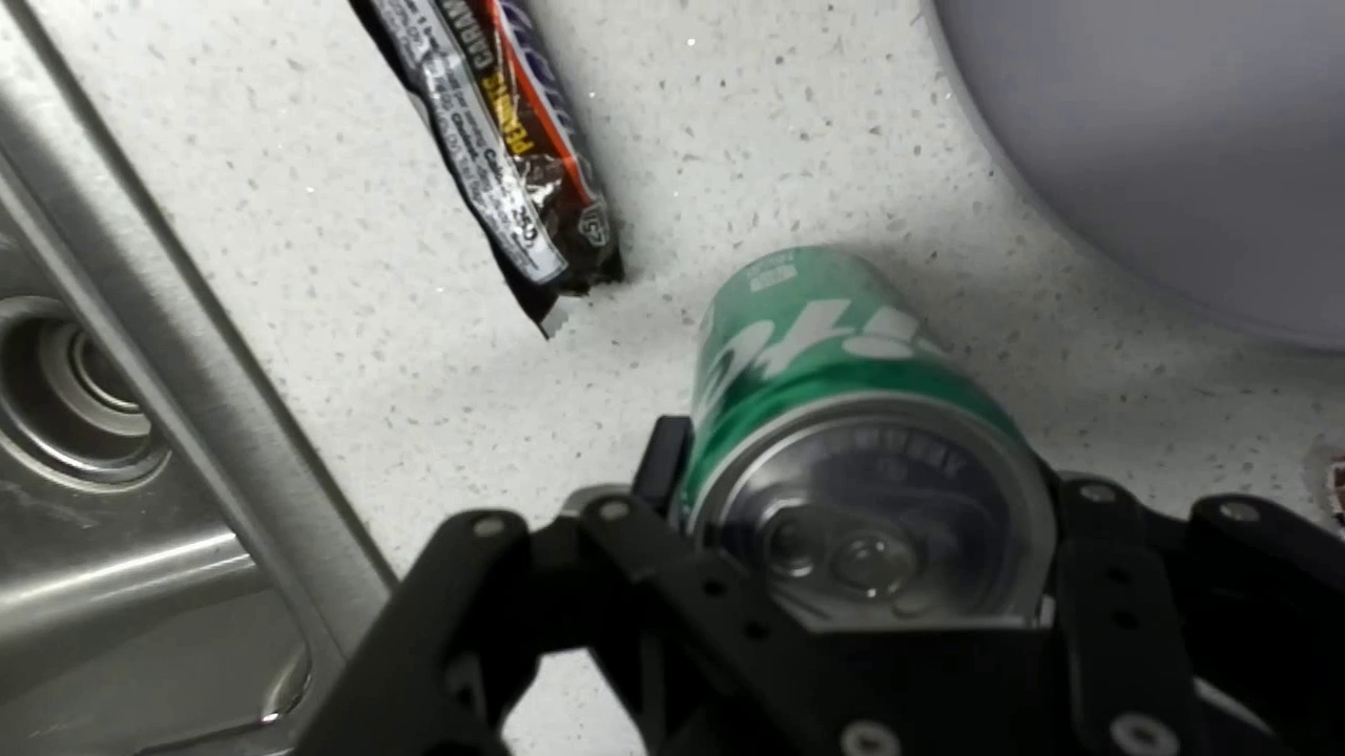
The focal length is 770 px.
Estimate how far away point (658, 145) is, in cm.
19.8
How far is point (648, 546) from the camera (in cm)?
11.1
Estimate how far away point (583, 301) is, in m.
0.219
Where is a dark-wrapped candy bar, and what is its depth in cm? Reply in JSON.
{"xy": [504, 146], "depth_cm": 18.2}
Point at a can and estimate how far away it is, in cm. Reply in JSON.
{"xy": [824, 335], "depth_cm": 13.9}
